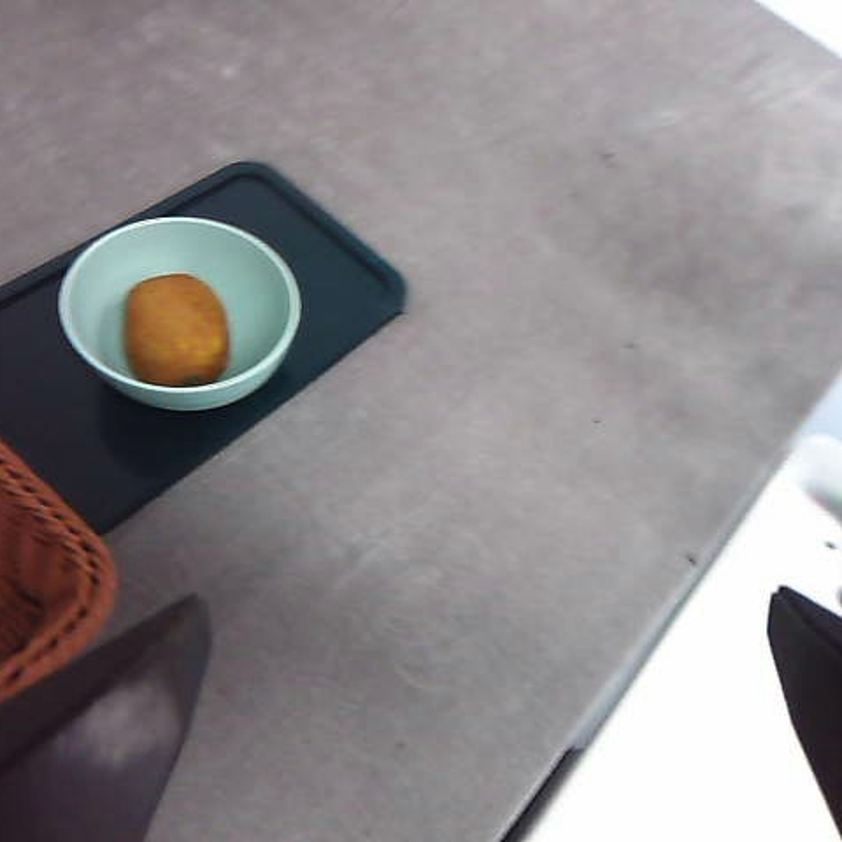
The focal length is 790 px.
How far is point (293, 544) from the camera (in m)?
0.45
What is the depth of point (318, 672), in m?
0.41
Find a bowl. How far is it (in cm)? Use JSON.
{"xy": [242, 271], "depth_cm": 48.8}
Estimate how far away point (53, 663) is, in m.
0.33
